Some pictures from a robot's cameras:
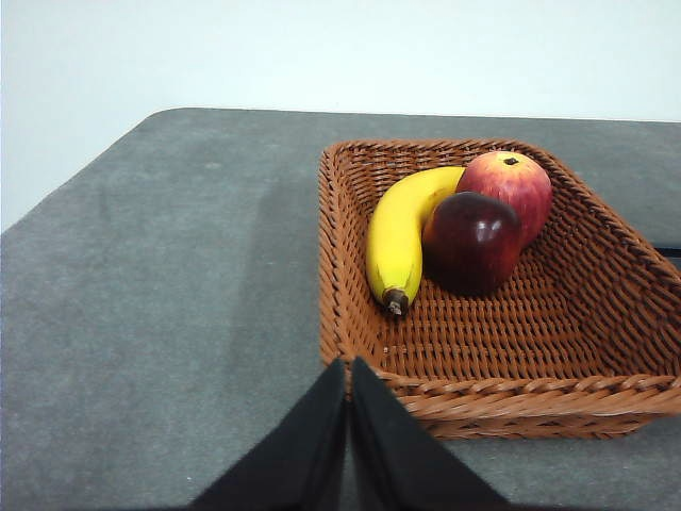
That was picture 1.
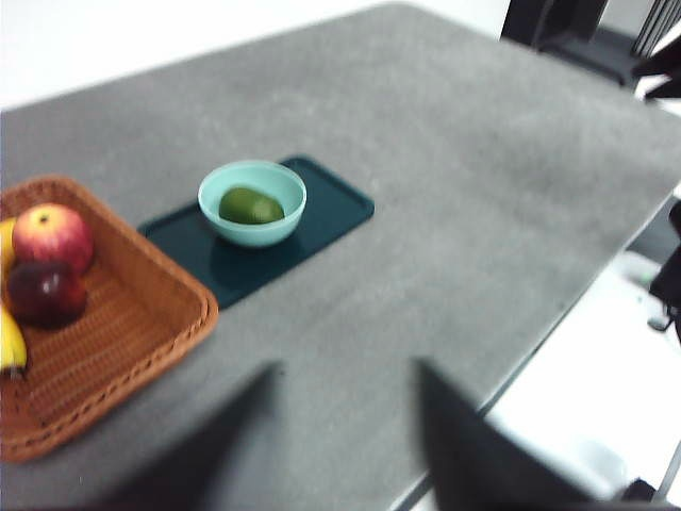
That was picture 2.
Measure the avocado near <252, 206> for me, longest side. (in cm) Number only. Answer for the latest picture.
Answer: 7.1
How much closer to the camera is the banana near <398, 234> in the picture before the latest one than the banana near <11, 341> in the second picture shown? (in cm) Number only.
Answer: 9.7
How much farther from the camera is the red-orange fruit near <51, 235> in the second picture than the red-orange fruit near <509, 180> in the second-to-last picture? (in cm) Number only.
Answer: 12.3
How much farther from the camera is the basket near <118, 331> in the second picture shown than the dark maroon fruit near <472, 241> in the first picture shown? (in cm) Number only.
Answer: 16.7
